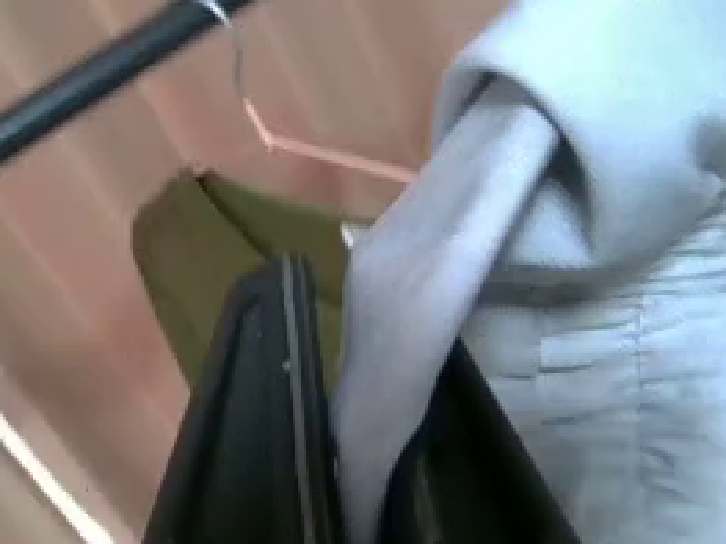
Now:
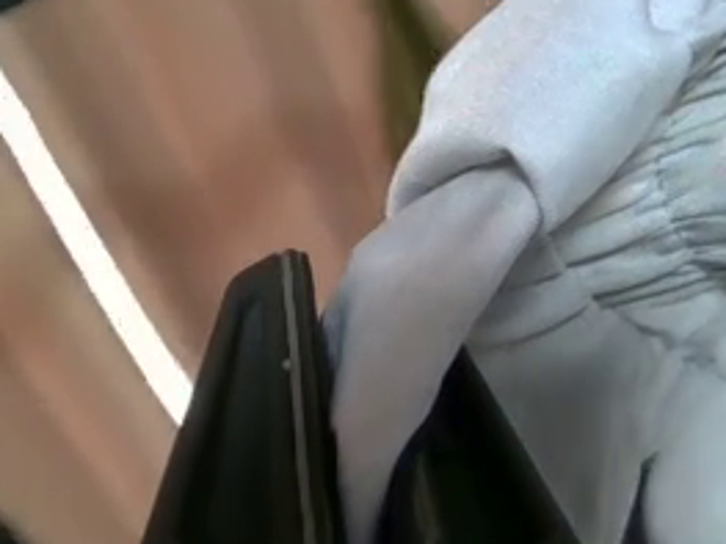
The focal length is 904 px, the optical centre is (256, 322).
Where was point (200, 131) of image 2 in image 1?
[95, 299]
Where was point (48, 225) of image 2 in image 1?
out of view
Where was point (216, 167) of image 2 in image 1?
[116, 329]
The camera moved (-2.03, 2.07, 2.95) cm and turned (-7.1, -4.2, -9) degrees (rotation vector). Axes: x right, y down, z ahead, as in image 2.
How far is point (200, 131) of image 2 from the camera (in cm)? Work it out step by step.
In image 1: (95, 299)
Lens distortion: small
Without the rotation = (95, 299) rotated by (7.1, 4.2, 9) degrees = (175, 167)
Disparity in y = 167 − 131 = 36 px
Pixels from centre = 167 − 322 = -155 px
Depth = (focal length × move down − pixels from centre × move ahead) ÷ disparity = (904 × 2.07 − (-155) × 2.95) ÷ 36 = (1871.28 − (-457.25)) ÷ 36 = 2328.53 ÷ 36 = 64.7 cm
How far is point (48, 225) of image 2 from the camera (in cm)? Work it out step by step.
In image 1: out of view, so can't triangulate
Depth ≈ 65.8 cm
